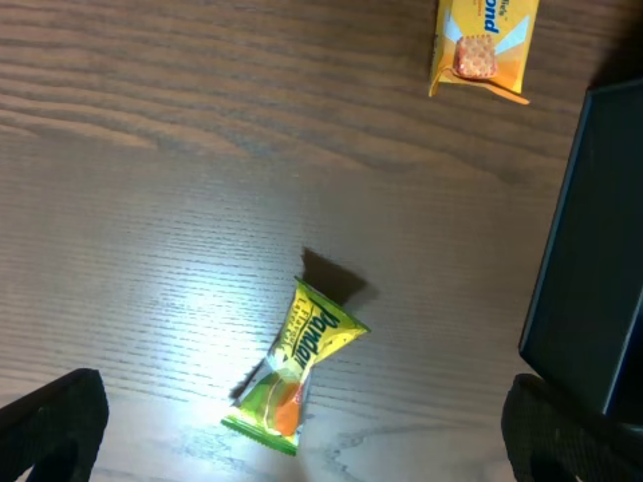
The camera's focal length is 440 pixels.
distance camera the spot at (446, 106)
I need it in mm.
Estimated at 274 mm.
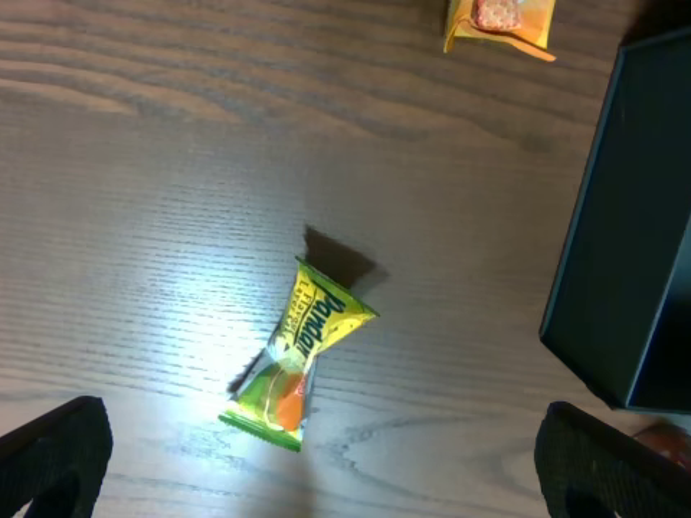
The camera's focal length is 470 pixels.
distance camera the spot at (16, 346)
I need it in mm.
Estimated at 285 mm.
